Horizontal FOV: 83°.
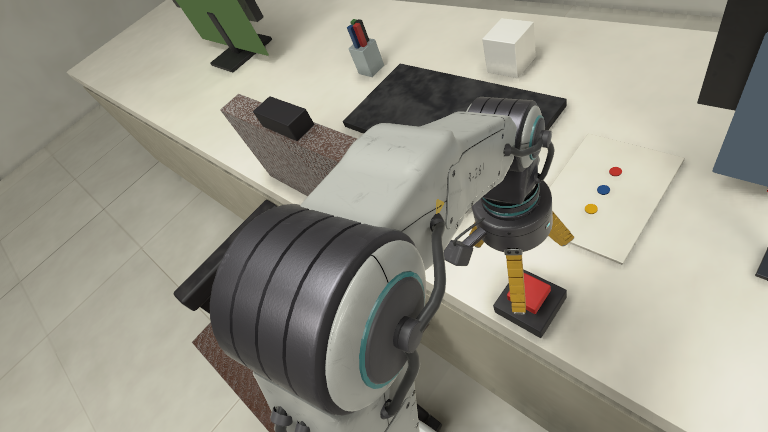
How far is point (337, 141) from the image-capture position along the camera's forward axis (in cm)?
78.7

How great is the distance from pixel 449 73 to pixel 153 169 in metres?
2.38

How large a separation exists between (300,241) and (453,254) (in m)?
0.31

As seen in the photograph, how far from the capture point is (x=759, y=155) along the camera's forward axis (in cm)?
65.5

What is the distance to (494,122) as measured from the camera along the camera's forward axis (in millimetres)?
329

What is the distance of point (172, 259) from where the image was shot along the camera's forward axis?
225.7 centimetres

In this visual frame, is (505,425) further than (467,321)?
Yes

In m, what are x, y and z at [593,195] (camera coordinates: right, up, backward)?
(0.393, 0.038, -0.812)

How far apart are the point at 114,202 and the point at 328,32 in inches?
79.43

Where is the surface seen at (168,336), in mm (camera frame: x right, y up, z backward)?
(-973, -544, -1952)

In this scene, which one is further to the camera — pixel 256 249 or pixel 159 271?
pixel 159 271

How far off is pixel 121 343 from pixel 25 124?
2.56 metres

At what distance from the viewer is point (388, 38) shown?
1.40 meters

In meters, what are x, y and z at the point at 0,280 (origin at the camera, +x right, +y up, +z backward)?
(-2.332, -0.392, -2.629)

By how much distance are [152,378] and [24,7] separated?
10.196ft

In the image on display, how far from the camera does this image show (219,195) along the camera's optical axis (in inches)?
75.63

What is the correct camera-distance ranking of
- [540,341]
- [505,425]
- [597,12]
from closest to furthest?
[540,341] < [505,425] < [597,12]

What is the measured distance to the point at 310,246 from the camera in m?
0.19

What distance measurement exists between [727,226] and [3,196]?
431.5 cm

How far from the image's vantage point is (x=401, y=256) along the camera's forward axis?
20.1 centimetres

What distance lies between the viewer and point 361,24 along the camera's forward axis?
47.59 inches

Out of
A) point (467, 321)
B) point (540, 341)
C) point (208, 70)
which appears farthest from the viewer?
point (208, 70)

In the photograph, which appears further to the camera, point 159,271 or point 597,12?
point 597,12
